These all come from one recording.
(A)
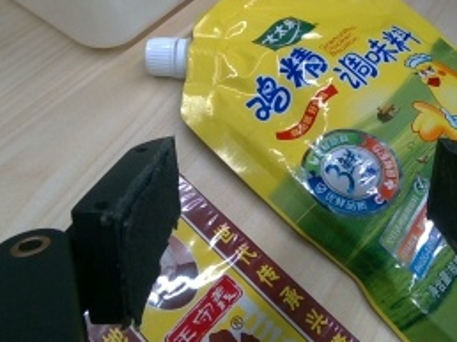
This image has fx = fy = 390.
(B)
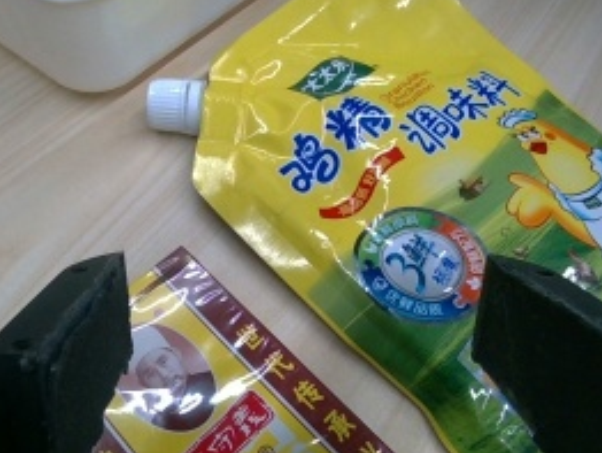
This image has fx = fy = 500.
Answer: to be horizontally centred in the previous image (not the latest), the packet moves left.
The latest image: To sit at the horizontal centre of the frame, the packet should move left.
